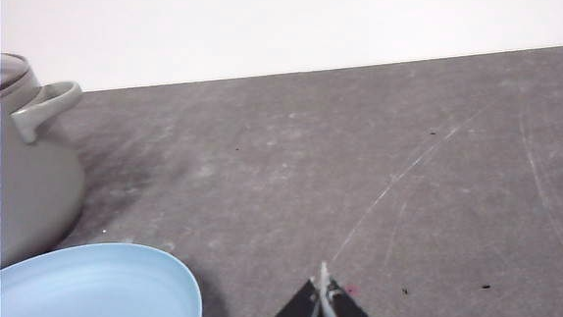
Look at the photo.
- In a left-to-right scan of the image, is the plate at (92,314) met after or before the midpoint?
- before
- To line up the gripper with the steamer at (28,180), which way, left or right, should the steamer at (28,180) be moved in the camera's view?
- right
